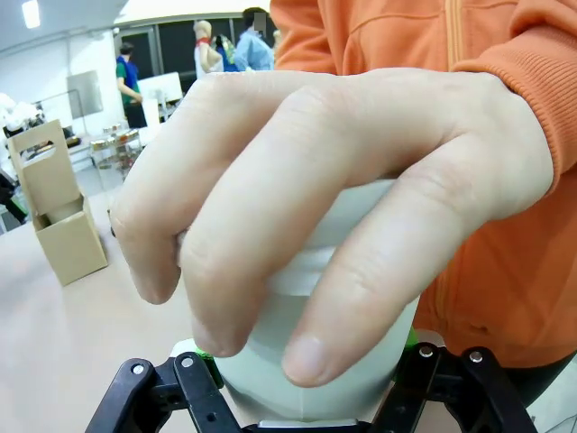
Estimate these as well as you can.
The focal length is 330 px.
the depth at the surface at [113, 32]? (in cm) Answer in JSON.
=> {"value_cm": 471.1}
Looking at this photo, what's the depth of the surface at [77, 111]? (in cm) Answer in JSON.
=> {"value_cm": 480.5}
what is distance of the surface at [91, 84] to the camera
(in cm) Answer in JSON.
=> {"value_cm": 481.1}
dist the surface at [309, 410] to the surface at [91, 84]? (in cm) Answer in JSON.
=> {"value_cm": 646.9}
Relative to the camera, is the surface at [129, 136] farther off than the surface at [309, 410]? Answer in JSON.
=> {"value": true}
